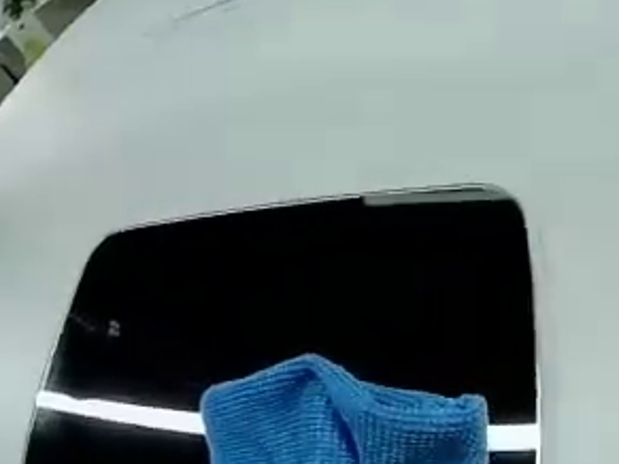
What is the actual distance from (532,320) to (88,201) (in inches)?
11.23

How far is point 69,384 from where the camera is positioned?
19.1 cm

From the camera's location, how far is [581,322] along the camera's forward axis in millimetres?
129

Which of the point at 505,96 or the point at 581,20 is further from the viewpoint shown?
the point at 581,20

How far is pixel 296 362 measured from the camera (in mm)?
116

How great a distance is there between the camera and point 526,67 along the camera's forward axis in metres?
0.217

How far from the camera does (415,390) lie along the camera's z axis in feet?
0.437

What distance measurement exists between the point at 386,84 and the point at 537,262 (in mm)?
142

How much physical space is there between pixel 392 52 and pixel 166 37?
296mm

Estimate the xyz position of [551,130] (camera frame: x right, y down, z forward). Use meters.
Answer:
(0.112, -0.051, 0.184)

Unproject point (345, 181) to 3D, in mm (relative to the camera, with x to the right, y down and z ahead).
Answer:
(17, -23, 206)

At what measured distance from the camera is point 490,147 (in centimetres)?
19.0

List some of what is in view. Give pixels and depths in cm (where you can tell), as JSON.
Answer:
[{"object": "mirror", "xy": [249, 318]}, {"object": "cloth", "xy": [341, 437], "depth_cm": 10.2}]

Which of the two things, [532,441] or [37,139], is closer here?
[532,441]

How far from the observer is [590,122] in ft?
0.591

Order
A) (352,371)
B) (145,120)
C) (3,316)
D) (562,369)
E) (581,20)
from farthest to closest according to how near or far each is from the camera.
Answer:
(145,120) > (3,316) > (581,20) > (352,371) > (562,369)

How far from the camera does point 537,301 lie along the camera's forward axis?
139mm

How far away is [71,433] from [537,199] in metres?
0.231
